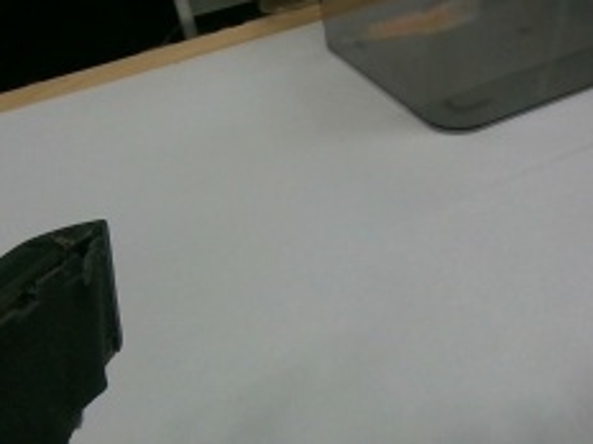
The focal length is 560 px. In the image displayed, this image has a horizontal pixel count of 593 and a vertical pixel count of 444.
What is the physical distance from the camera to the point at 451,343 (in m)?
0.18

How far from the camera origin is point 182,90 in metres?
0.37

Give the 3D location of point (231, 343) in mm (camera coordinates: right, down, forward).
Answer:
(-23, 43, 198)

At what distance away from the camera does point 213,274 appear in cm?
22.8

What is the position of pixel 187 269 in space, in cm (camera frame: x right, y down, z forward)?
(-4.4, 2.0, 23.3)

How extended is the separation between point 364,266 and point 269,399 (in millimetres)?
65

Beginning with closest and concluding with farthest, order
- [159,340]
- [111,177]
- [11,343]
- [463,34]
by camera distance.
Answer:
[11,343] → [159,340] → [463,34] → [111,177]

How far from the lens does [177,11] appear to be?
1.61 metres

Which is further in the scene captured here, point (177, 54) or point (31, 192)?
point (177, 54)

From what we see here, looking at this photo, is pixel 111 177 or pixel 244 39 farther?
pixel 244 39

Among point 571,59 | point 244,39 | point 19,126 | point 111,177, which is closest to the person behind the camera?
point 571,59

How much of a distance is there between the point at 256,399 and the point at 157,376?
3.8 centimetres

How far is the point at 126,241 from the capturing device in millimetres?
255

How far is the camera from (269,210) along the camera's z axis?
254 millimetres

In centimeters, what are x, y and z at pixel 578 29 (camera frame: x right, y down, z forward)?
(13.9, -9.5, 26.2)

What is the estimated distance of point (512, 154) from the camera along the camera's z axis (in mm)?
255

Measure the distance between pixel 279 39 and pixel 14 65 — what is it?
1.52 meters

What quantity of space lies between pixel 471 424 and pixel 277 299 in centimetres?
8.4

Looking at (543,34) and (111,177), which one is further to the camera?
(111,177)

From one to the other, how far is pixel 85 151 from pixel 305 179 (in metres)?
0.14

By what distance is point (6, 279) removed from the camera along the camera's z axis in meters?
0.07

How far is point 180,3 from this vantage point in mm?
1598

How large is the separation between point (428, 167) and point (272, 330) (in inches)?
4.44
